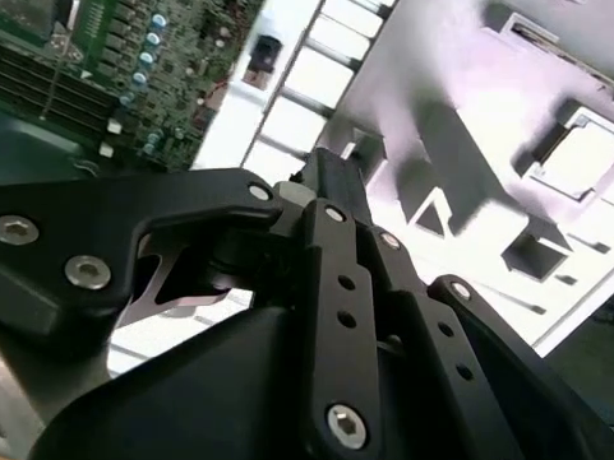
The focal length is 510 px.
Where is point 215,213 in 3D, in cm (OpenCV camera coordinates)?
(-1.9, -0.3, 10.3)

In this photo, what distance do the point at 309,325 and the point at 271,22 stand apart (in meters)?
0.129

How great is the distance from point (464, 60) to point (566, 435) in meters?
0.300

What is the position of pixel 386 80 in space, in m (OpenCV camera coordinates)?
(0.055, -0.104, 0.351)

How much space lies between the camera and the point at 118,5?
308 millimetres

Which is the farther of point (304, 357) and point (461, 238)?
point (461, 238)

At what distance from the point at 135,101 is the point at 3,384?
1.014 feet

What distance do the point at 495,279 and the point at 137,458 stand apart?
0.441 m

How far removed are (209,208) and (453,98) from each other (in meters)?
0.297

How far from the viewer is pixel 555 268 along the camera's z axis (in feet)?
1.283

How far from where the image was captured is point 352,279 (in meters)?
0.099

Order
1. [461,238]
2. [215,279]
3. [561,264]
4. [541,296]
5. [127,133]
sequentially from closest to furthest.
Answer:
1. [215,279]
2. [461,238]
3. [127,133]
4. [561,264]
5. [541,296]

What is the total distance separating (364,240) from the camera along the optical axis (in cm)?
13.0

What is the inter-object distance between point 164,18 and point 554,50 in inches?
9.86

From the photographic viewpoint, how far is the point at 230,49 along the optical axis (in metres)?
0.326

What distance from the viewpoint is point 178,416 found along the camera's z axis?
2.53 inches

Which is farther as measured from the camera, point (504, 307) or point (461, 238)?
point (504, 307)

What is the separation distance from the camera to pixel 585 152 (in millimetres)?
362

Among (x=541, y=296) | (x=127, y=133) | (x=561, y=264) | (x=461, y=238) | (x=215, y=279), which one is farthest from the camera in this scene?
(x=541, y=296)

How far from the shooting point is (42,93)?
1.124 feet

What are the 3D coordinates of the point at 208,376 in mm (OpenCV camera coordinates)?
(-14, 21, 72)

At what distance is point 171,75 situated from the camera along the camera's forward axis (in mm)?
337

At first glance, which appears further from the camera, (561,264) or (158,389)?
(561,264)
